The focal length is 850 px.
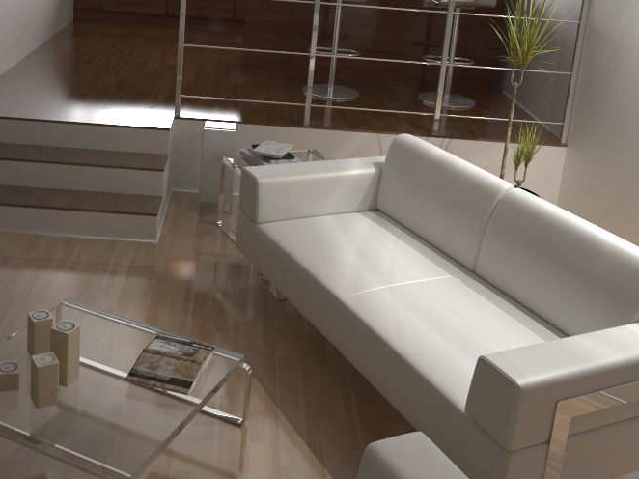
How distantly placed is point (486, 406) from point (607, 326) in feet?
2.08

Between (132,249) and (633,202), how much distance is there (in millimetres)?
2439

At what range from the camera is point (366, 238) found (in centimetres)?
359

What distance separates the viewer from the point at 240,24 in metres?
7.54

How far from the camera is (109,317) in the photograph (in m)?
3.07

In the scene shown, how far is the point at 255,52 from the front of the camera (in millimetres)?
5957

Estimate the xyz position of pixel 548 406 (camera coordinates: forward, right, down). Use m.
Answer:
(2.43, 0.61, 0.43)

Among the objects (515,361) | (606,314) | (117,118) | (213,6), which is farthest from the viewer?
(213,6)

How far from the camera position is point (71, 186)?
4405mm

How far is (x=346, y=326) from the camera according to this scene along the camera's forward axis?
10.1 ft

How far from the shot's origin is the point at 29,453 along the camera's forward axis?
276 centimetres

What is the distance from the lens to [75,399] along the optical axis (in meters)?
2.61

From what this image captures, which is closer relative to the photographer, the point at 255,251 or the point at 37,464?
the point at 37,464

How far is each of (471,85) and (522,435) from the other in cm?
413

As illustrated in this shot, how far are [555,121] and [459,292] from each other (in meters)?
2.39

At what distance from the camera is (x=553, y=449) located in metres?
2.50

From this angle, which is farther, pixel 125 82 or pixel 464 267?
pixel 125 82

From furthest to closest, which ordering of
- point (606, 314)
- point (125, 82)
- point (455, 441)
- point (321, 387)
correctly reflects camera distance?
point (125, 82) > point (321, 387) > point (606, 314) > point (455, 441)

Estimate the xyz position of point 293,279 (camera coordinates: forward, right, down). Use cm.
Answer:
(339, -10, 15)

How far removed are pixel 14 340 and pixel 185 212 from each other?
1902 millimetres

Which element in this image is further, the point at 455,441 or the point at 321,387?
the point at 321,387

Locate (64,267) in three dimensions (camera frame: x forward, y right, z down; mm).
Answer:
(3933, -1184, 130)

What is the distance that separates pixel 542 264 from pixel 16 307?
2.10 m
